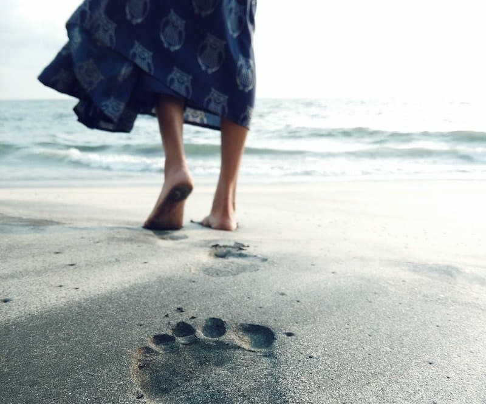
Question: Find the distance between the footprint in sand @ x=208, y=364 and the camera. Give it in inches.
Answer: Roughly 19.8 inches

